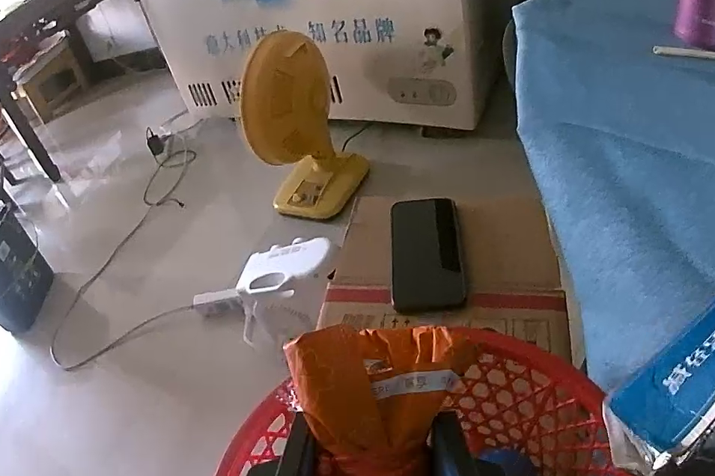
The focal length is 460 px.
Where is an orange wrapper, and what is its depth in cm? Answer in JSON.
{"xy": [368, 389], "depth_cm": 10.8}
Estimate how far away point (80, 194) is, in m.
1.526
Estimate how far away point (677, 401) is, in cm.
9.0
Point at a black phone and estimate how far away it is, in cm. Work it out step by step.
Location: (427, 248)
Edge pixels: (391, 259), (460, 251)
Size in the image = sqrt((460 - 391)^2 + (259 - 251)^2) = 69 px
Real size ≈ 7.0 cm
Distance = focal length * real size / size in the image = 460 * 7.0 / 69 = 46.7 cm
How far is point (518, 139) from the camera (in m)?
1.209
